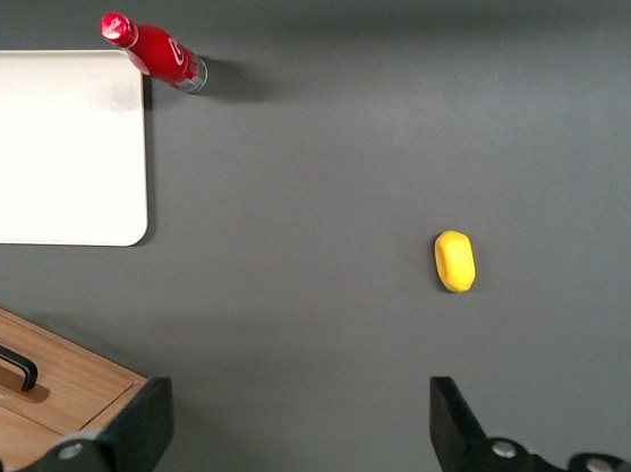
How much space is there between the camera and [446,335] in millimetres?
604

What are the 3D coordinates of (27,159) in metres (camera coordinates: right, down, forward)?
(-0.402, -0.108, 0.611)

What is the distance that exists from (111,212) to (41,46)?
0.793 ft

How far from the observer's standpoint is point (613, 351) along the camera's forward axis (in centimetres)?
59.3

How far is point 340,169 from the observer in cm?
58.8

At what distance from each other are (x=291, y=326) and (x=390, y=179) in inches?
9.66

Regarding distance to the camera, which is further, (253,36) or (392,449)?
(392,449)

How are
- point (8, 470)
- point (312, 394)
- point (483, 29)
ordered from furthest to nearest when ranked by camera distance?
point (312, 394) > point (483, 29) > point (8, 470)

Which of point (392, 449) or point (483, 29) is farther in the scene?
point (392, 449)

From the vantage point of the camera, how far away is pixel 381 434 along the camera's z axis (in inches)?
24.59

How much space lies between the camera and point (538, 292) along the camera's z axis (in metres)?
0.590

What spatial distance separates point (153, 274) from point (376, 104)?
1.270 ft

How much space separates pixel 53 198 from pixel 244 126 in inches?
11.37

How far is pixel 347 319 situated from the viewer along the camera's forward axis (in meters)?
0.610

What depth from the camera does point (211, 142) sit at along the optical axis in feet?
1.949

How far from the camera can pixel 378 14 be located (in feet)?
1.850

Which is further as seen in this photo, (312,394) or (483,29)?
(312,394)

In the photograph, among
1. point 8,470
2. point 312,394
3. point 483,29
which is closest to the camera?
point 8,470

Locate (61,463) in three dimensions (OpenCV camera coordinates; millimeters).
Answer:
(-56, 50, 96)

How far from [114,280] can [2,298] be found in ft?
0.563

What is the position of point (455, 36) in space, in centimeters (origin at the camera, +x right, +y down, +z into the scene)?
(18.3, -26.0, 56.2)

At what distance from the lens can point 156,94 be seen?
1.942ft

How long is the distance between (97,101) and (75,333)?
1.089ft
